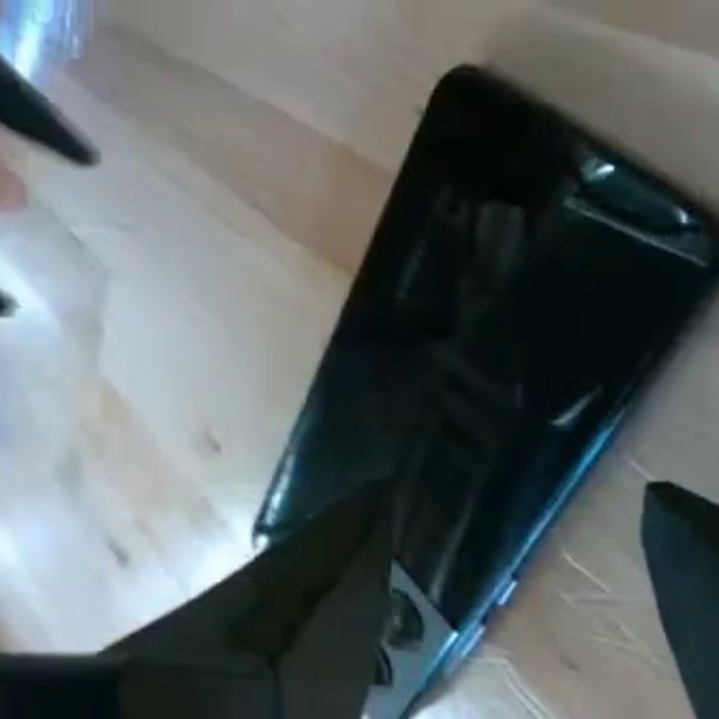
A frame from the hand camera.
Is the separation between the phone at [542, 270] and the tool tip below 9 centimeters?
yes

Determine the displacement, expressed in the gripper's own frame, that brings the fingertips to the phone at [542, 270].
right 0.6 centimeters, then up 2.9 centimeters, then forward 5.2 centimeters

